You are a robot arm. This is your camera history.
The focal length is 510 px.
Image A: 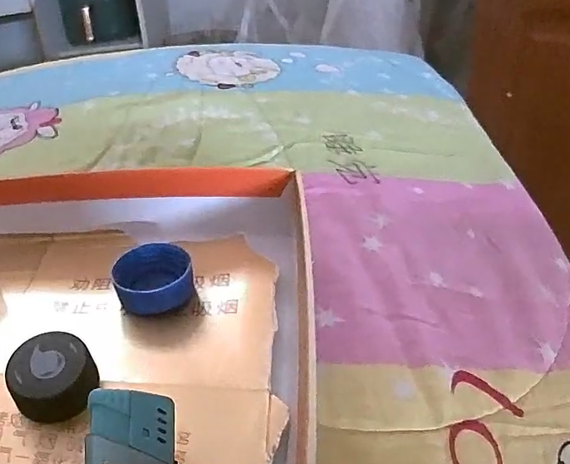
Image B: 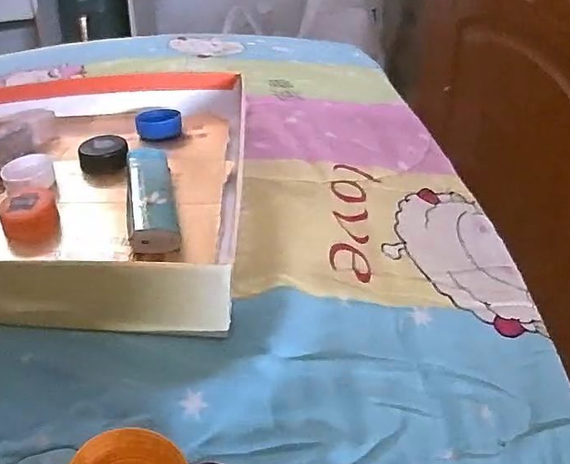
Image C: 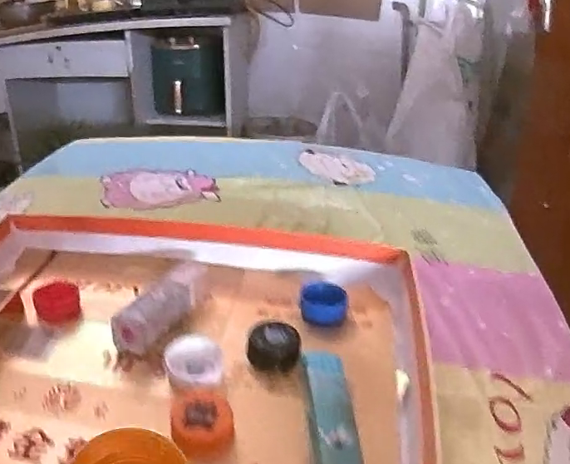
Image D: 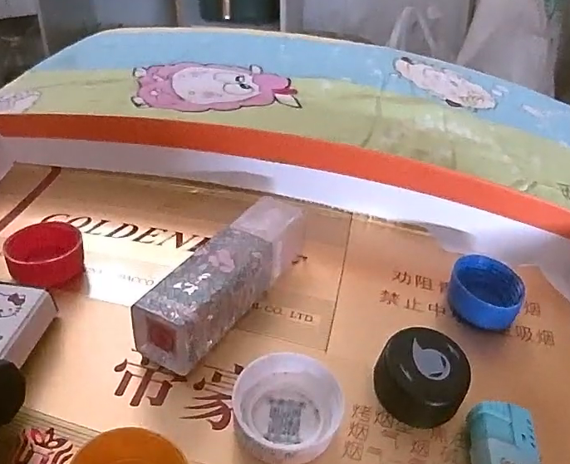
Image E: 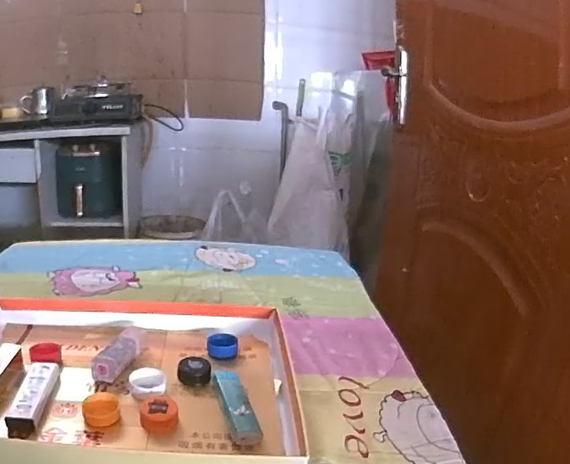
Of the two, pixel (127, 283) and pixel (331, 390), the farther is pixel (127, 283).
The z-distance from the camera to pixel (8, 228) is 198.0 centimeters.
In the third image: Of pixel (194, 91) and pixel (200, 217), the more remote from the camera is pixel (194, 91).
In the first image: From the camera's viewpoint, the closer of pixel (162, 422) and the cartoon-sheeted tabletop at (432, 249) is pixel (162, 422).
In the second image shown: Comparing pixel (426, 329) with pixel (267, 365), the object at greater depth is pixel (426, 329).
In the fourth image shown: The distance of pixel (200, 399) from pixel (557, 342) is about 13.8 centimeters.
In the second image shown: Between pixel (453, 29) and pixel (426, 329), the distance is 83.2 centimeters.
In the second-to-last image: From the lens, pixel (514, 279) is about 18.5 centimeters away.
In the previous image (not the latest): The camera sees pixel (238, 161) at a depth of 22.6 centimeters.
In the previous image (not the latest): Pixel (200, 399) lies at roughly 14.1 centimeters from the camera.
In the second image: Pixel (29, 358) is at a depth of 16.6 centimeters.
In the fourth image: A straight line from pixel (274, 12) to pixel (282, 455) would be 160.4 centimeters long.
